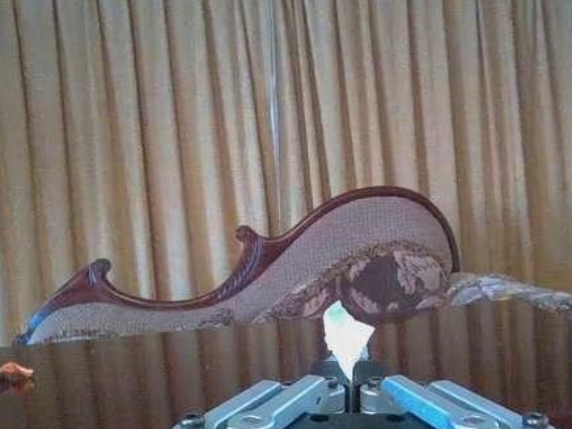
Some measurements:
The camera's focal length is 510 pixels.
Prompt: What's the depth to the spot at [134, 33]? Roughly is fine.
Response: The spot at [134, 33] appears at a camera distance of 8 ft.

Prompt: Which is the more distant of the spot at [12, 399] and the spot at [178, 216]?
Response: Comparing the spot at [12, 399] with the spot at [178, 216], the object at greater depth is the spot at [178, 216].

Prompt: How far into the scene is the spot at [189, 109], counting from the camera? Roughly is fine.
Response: The distance from the camera to the spot at [189, 109] is 8 ft.

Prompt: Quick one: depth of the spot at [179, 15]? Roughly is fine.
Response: The spot at [179, 15] sits 8 ft from the camera.

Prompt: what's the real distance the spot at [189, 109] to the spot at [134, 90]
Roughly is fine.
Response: distance from the spot at [189, 109] to the spot at [134, 90] is roughly 1 ft

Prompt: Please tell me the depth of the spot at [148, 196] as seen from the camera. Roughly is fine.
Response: The distance between the lens and the spot at [148, 196] is 8 ft.

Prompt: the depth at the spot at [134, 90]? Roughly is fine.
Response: The range from the camera to the spot at [134, 90] is 8 ft.

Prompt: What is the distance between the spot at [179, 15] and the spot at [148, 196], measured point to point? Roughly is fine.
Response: The vector from the spot at [179, 15] to the spot at [148, 196] has a length of 3 ft.

